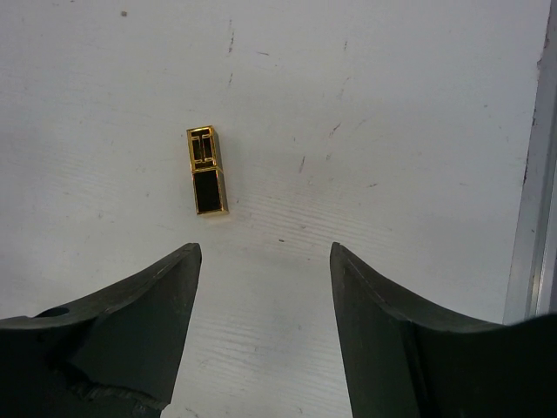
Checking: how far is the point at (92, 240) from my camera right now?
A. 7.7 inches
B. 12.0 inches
B
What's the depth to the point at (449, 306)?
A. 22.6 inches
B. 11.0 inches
B
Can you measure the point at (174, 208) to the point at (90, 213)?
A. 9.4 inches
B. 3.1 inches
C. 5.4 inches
B
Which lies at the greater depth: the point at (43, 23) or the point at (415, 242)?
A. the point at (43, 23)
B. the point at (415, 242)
A
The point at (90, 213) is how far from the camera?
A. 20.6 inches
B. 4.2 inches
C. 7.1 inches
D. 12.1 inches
D
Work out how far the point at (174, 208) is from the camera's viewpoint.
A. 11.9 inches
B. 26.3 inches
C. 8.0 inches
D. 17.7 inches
A
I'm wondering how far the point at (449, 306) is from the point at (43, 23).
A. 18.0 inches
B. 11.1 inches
A
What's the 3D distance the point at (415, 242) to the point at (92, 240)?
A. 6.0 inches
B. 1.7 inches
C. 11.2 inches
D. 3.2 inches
C
